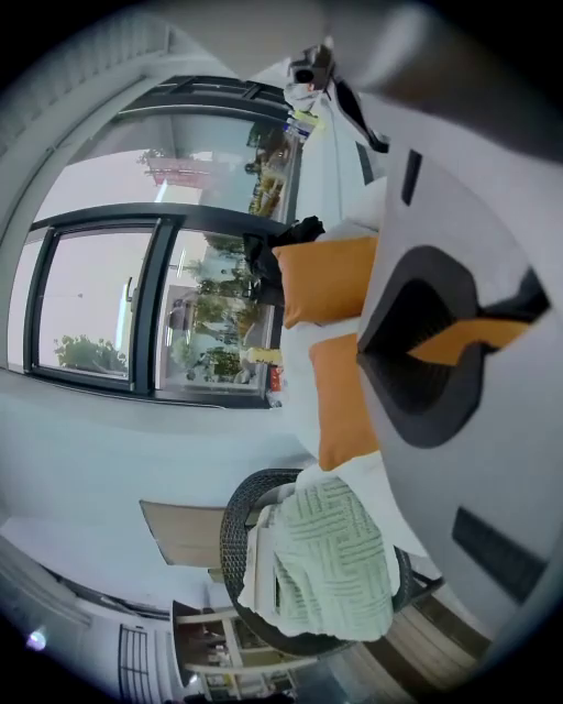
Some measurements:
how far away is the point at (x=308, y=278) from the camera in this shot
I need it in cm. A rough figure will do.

30

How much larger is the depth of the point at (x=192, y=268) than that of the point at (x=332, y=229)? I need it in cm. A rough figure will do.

36

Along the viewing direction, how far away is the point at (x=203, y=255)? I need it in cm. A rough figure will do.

78

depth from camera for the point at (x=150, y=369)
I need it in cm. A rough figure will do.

68

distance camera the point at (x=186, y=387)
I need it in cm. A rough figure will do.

81

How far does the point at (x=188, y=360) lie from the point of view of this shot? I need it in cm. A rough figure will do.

81

